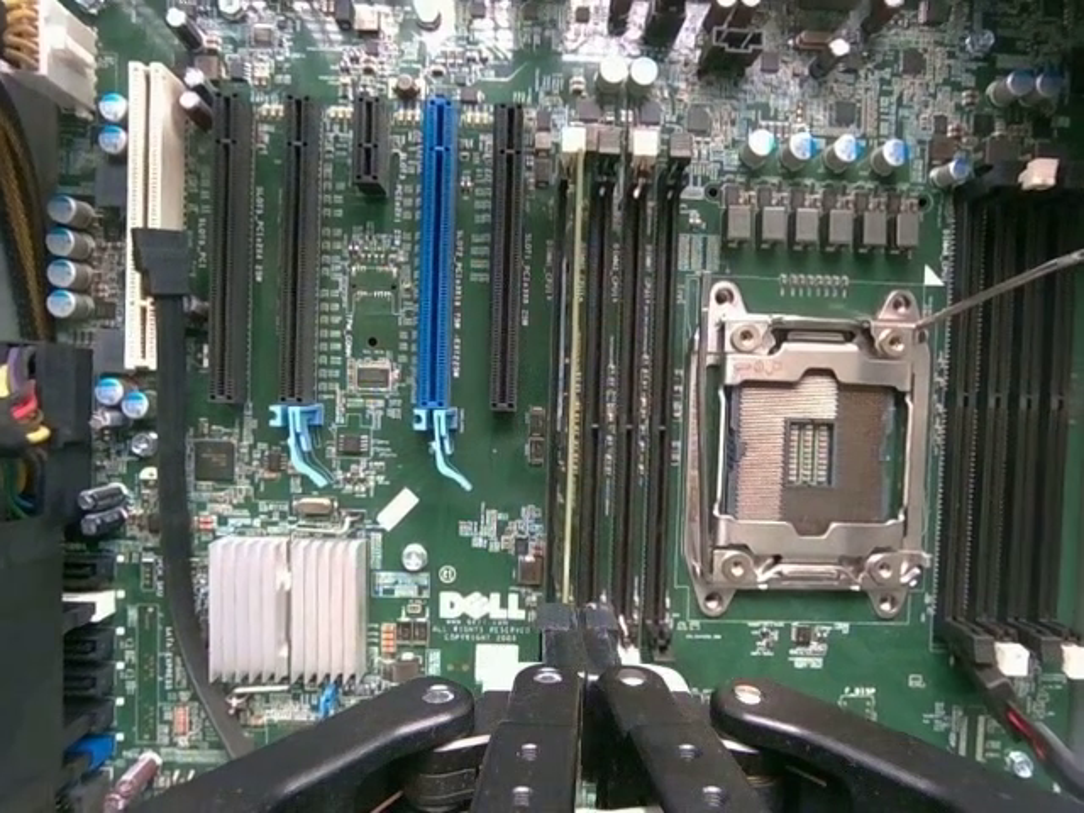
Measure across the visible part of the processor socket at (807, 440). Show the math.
Physical size ≈ 8.4 cm
Edge pixels: (806, 589), (809, 318)
Size in pixels = √((809 - 806)² + (589 - 318)²) = 271 px
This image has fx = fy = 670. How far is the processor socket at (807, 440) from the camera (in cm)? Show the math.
Distance from the camera = focal length · physical size / size in pixels = 670 · 8.4 / 271 = 20.8 cm
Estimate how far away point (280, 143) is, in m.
0.202
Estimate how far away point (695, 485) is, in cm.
20.8
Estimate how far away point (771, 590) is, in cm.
21.1
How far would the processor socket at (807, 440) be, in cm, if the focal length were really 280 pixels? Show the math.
Distance from the camera = focal length · physical size / size in pixels = 280 · 8.4 / 271 = 8.7 cm
